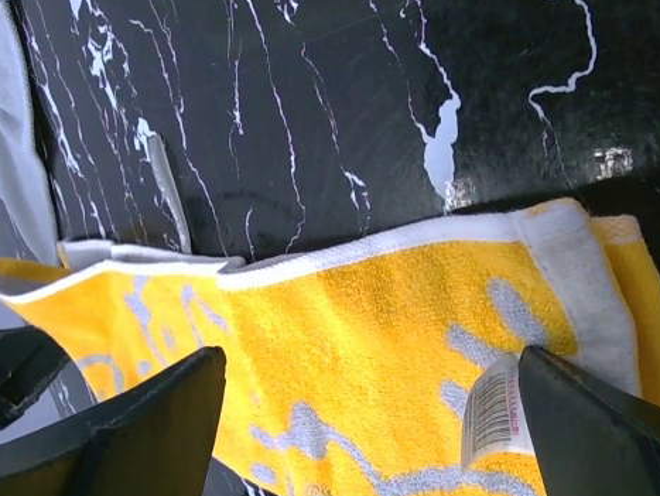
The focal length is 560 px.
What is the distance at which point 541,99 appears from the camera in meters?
0.12

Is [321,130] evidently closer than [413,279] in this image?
No

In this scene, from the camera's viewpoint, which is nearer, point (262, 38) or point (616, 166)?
point (616, 166)

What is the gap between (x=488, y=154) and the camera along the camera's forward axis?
5.50 inches

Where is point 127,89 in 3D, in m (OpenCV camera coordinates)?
(-0.100, -0.078, 0.291)

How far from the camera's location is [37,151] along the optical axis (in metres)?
0.44

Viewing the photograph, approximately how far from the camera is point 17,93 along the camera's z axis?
414 millimetres

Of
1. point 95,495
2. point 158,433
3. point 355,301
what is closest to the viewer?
point 95,495

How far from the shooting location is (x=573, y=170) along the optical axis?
4.86 inches

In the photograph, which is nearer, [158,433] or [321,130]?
[158,433]

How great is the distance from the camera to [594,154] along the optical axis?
4.68 inches

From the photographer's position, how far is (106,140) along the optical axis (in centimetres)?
33.2

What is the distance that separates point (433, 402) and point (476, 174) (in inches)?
2.92

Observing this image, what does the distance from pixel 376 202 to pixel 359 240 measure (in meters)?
0.01

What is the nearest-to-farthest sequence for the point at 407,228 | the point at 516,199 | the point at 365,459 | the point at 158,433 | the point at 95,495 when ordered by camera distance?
the point at 95,495 < the point at 158,433 < the point at 516,199 < the point at 407,228 < the point at 365,459

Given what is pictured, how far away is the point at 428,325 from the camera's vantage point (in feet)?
0.53

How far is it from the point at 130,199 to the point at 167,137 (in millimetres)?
73

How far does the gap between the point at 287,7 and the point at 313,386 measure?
0.14 meters

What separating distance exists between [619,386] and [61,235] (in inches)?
17.78

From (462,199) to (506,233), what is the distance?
22 mm

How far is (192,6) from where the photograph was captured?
0.23 m

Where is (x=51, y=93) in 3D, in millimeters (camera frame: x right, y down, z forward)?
(-180, -99, 382)

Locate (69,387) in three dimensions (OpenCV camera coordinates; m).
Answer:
(-0.295, 0.160, 0.646)
